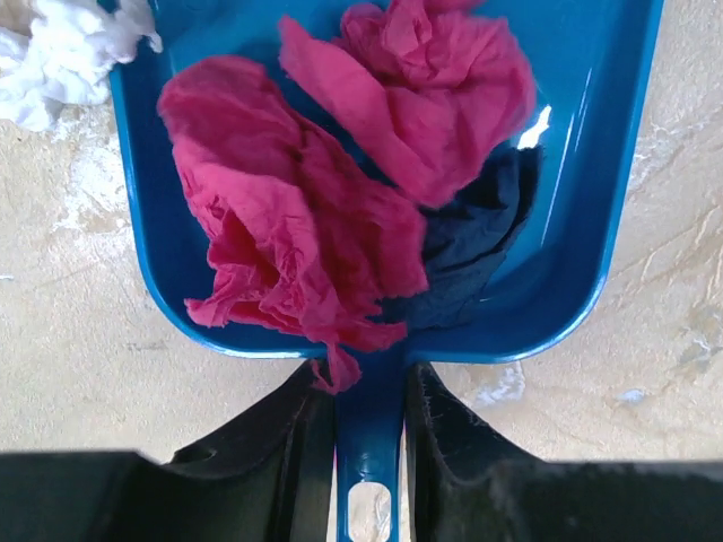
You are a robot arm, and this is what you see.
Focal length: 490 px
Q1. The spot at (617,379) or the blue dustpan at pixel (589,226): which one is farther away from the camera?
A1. the spot at (617,379)

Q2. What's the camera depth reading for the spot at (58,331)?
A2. roughly 158 millimeters

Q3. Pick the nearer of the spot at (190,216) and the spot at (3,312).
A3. the spot at (190,216)

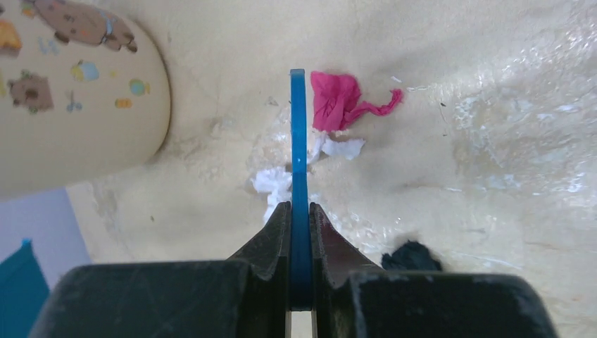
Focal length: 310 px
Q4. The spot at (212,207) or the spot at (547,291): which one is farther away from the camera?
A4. the spot at (212,207)

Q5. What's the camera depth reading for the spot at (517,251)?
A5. roughly 228 millimeters

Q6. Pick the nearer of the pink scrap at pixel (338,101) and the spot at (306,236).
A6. the spot at (306,236)

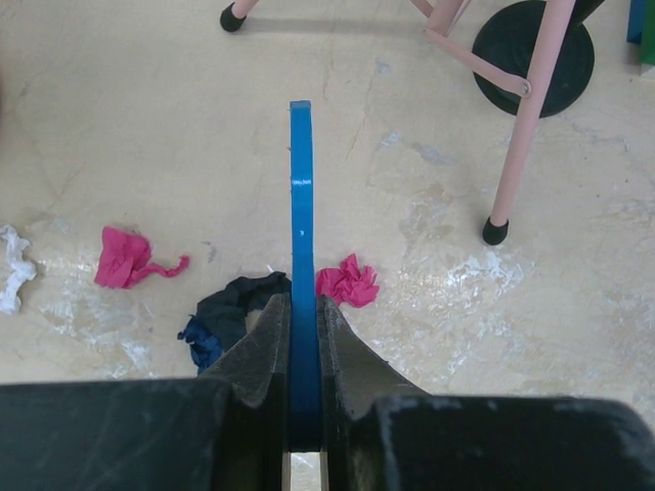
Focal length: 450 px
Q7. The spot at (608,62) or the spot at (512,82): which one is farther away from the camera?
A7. the spot at (608,62)

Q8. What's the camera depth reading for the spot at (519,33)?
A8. roughly 411 millimeters

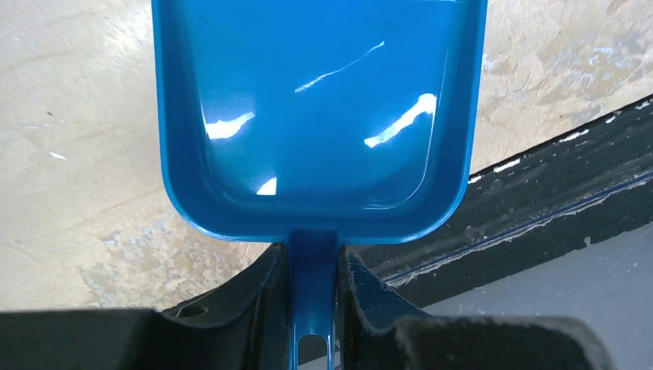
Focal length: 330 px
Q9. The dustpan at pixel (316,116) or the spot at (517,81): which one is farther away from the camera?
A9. the spot at (517,81)

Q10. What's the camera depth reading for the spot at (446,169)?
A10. roughly 129 millimeters

